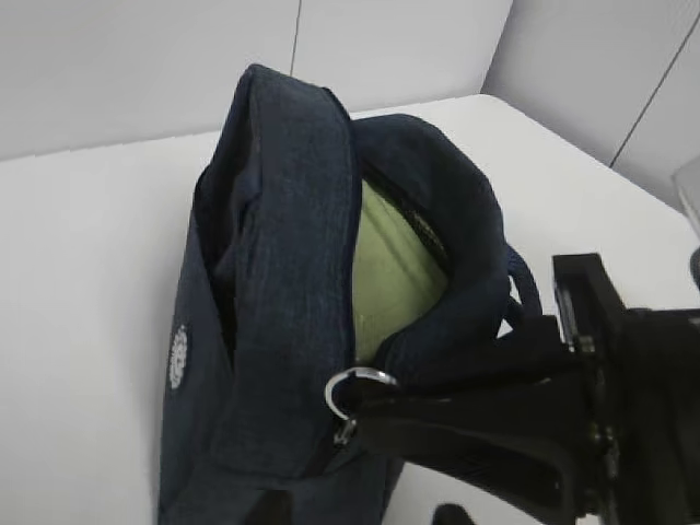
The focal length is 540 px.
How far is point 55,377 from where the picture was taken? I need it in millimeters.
356 mm

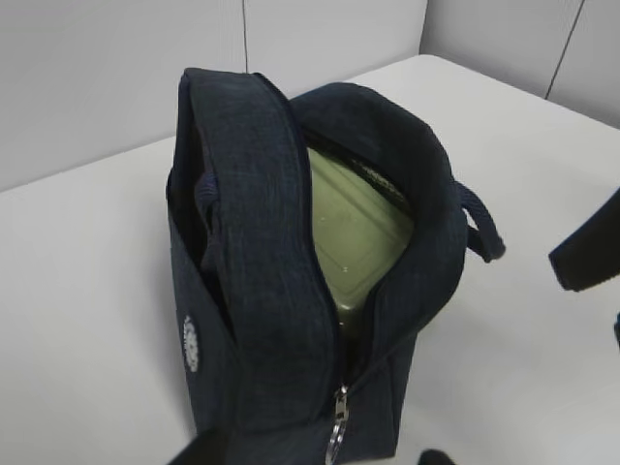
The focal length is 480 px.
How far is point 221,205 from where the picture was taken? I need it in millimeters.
230 mm

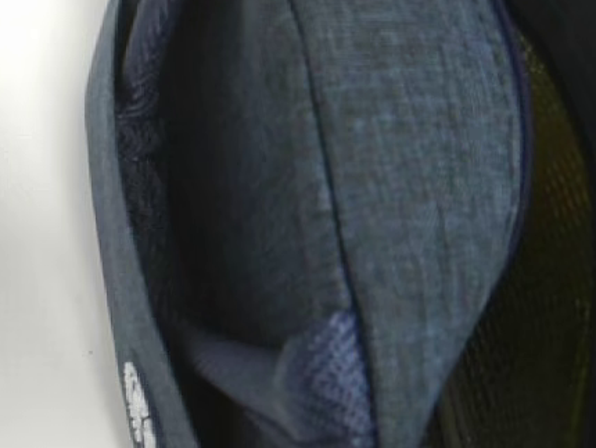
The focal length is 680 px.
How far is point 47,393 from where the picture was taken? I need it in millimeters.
310 mm

